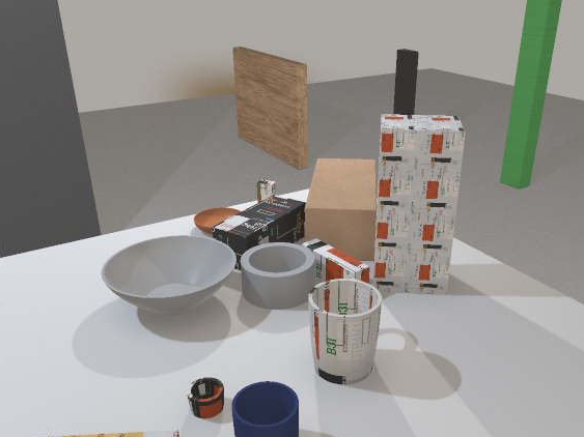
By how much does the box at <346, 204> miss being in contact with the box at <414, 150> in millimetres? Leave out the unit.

14

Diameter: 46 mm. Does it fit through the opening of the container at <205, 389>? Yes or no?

No

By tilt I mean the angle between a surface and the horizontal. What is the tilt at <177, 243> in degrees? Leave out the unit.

60

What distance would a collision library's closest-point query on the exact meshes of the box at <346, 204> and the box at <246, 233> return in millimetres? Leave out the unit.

6

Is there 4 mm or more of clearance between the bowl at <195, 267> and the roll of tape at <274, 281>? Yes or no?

Yes

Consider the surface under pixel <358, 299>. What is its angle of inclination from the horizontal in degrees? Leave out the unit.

88

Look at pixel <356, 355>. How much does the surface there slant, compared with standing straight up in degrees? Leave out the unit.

5

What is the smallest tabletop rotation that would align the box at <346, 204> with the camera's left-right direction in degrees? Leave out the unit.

83

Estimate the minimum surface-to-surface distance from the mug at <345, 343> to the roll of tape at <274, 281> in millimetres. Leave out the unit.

79

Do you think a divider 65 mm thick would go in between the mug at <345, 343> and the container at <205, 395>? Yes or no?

Yes

